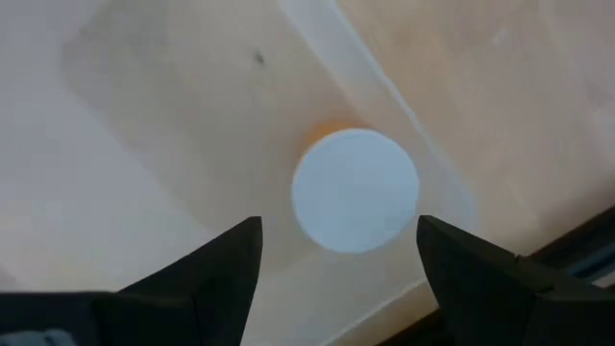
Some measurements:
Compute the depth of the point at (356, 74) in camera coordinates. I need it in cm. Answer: 16.2 cm
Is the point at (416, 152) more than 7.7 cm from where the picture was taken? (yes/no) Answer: yes
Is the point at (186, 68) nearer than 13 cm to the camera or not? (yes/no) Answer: no
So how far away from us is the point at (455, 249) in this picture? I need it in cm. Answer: 8.2 cm
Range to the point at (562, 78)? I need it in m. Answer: 0.166 m
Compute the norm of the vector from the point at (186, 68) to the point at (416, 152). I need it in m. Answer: 0.130 m
